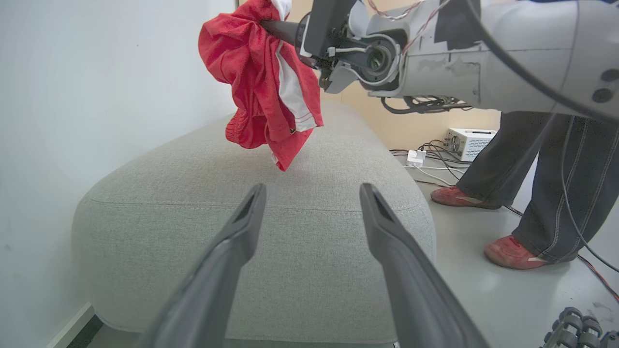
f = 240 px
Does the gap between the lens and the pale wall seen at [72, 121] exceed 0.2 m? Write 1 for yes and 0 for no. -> 1
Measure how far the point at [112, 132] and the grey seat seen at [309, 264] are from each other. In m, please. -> The point at [112, 132] and the grey seat seen at [309, 264] are 0.494 m apart.
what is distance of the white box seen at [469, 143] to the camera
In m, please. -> Measured from the camera, the white box seen at [469, 143] is 1.369 m away.
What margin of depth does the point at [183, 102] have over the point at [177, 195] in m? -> The additional distance from the camera to the point at [183, 102], beyond the point at [177, 195], is 0.403 m.
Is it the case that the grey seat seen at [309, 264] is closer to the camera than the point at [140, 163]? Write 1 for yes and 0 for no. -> 1
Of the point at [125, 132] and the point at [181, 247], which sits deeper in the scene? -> Between the point at [125, 132] and the point at [181, 247], the greater distance from the camera belongs to the point at [125, 132].
